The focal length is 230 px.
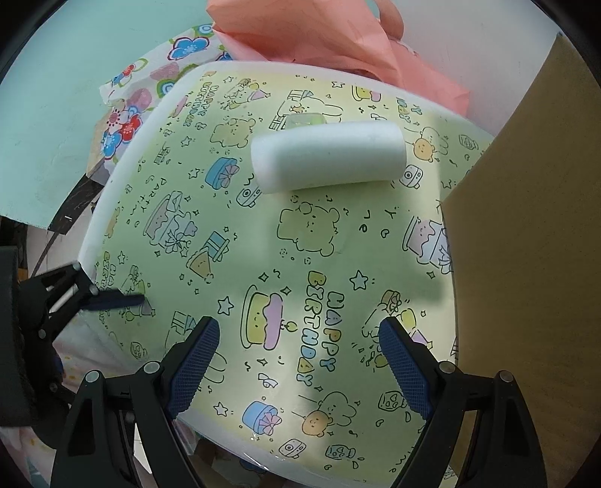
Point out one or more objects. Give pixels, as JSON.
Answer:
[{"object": "brown cardboard box", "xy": [526, 244]}]

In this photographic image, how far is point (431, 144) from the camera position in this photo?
0.190m

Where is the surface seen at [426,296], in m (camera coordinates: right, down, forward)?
(0.103, 0.035, 0.162)

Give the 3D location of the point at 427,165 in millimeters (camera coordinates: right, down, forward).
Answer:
(124, -84, 185)

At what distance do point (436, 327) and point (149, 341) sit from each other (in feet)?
0.841

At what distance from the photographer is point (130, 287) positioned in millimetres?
189

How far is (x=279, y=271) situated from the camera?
182 millimetres

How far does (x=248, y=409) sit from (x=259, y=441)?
0.113ft

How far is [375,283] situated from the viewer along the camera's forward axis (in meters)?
0.171

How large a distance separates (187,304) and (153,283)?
4.6cm

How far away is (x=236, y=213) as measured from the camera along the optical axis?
197mm

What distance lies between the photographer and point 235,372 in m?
0.168

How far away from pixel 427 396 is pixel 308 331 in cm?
11.9

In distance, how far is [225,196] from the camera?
202 millimetres

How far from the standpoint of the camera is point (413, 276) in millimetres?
167
